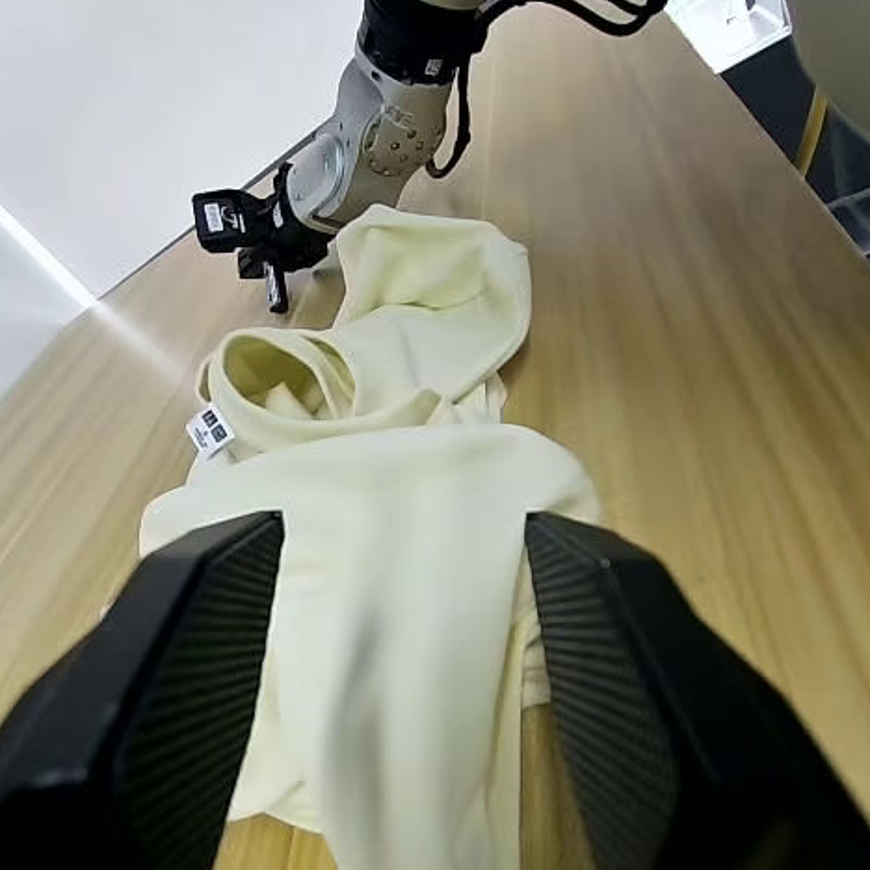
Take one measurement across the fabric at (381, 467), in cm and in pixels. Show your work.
Actual size ≈ 27.6 cm
Opposite edges: (299, 826), (439, 219)
Size in the image = √((439 - 299)² + (826 - 219)²) = 623 px
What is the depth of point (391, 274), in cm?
30.9
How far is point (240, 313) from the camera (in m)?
0.522
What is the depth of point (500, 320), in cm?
28.9
